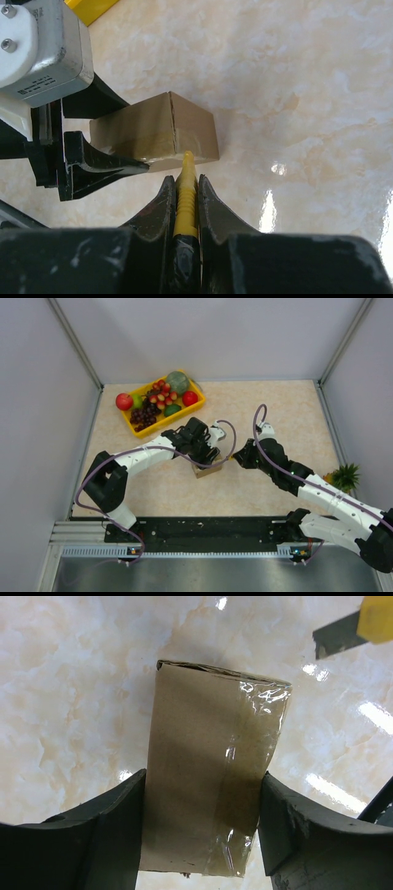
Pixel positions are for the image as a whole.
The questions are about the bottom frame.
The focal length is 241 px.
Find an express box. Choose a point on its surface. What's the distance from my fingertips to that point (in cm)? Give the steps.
Where the fingertips would meet: at (201, 774), depth: about 14.9 cm
Express box: at (209, 737), depth: about 11.1 cm
Forward = object depth - fingertip depth = 11.1 - 14.9 = -3.8 cm
Right of the fingertips: about 0.3 cm
Down from the fingertips: about -2.2 cm
Straight-line distance = sqrt(forward^2 + right^2 + down^2) = sqrt((-3.8)^2 + 0.3^2 + (-2.2)^2) = 4.4 cm
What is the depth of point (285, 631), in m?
0.198
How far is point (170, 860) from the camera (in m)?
0.126
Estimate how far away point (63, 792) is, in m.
0.220
